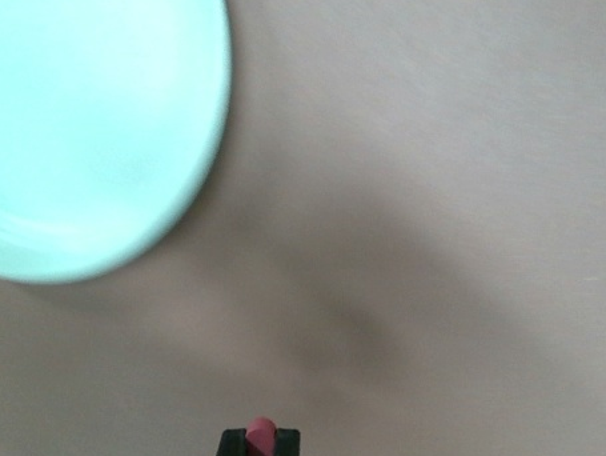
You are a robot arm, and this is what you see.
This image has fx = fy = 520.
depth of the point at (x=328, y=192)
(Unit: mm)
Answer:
237
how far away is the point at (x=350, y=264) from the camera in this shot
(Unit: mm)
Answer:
240
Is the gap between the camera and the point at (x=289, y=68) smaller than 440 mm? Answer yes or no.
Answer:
yes
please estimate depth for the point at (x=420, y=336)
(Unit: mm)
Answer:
241
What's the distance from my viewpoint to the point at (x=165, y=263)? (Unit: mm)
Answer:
254
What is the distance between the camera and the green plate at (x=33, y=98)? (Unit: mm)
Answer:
247
